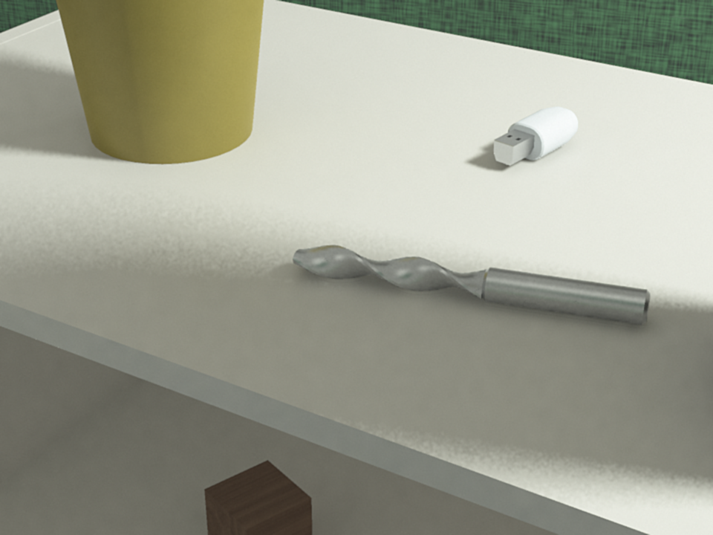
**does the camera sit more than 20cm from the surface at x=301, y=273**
yep

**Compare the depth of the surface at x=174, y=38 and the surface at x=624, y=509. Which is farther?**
the surface at x=174, y=38

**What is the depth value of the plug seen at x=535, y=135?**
42.9cm

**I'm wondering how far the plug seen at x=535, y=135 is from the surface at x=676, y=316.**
10.2cm

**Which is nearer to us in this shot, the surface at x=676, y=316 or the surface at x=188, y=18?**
the surface at x=676, y=316

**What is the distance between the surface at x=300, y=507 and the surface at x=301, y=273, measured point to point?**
20.0cm

